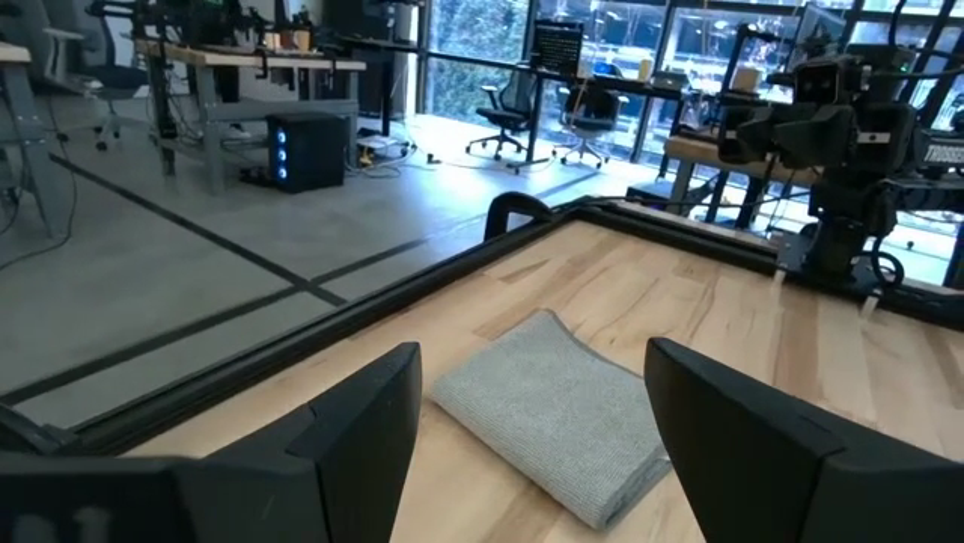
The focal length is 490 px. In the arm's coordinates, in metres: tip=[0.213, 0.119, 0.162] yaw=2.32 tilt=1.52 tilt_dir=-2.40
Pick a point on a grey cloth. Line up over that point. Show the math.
Grey cloth: pixel (553, 406)
Going straight down, the gripper lands: below the image
Offset right in the image ≈ 0.059 m
Offset up in the image ≈ 0.195 m
Image right, in the arm's axes = (cos(yaw), sin(yaw)) = (cos(2.32), sin(2.32)) = (-0.681, 0.732)
Image up, in the arm's axes = (-sin(yaw), cos(yaw)) = (-0.732, -0.681)
Move = offset right · image right + offset up · image up = 0.059 · (-0.681, 0.732) + 0.195 · (-0.732, -0.681) = (-0.183, -0.090) m
New position = tip + move = (0.213, 0.119) + (-0.183, -0.090) = (0.030, 0.029) m
Length of the move = √((-0.183)² + (-0.090)²) = 0.204 m
Lined up before the move (within 0.02 m)? 0.204 ≥ 0.02, so no
